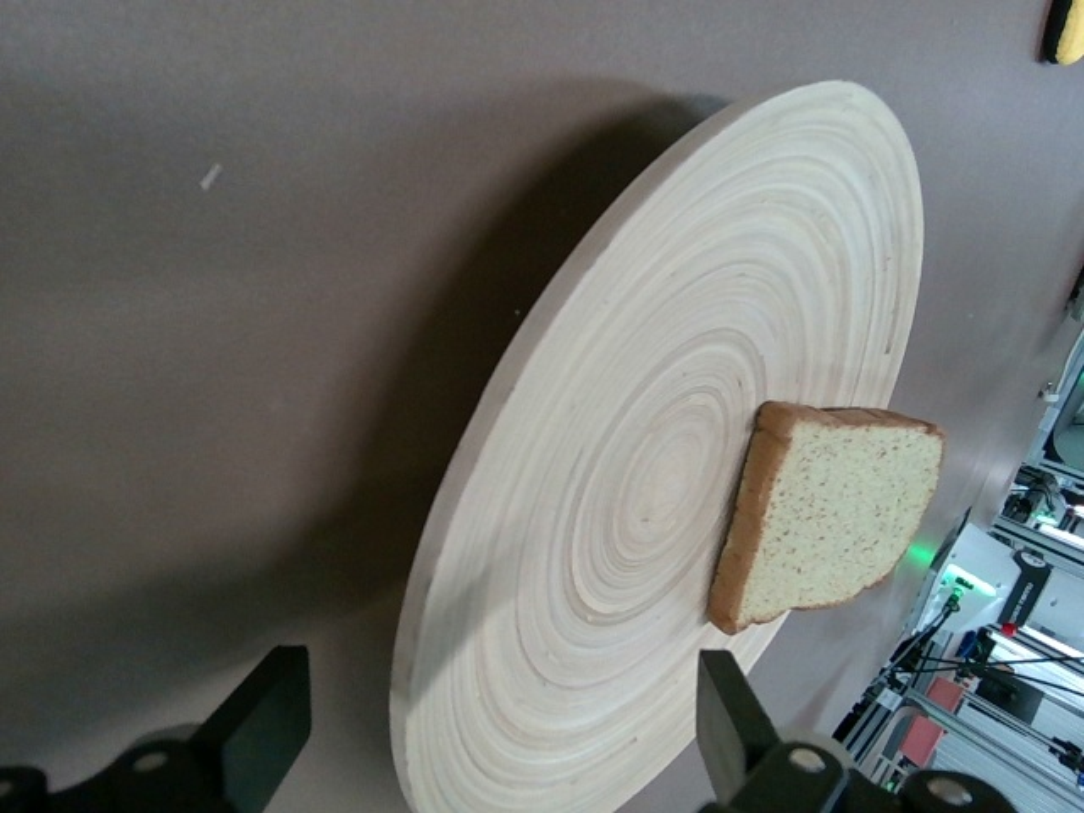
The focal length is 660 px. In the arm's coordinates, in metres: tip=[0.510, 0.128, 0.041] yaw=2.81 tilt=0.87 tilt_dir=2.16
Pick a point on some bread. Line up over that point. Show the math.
Bread: pixel (837, 508)
Where the gripper would land: (465, 623)
Offset right in the picture ≈ 0.210 m
Offset up in the picture ≈ -0.076 m (measured parallel to the ground, though from here the point appears above the landing spot)
Picture right, in the arm's axes = (cos(yaw), sin(yaw)) = (cos(2.81), sin(2.81)) = (-0.946, 0.326)
Picture up, in the arm's axes = (-sin(yaw), cos(yaw)) = (-0.326, -0.946)
Move = offset right * picture right + offset up * picture up = 0.210 * (-0.946, 0.326) + (-0.076) * (-0.326, -0.946) = (-0.174, 0.140) m
New position = tip + move = (0.510, 0.128) + (-0.174, 0.140) = (0.336, 0.268) m
Length of the move = sqrt((-0.174)^2 + 0.140^2) = 0.223 m
Lined up before the move (within 0.02 m)? 0.223 >= 0.02, so no
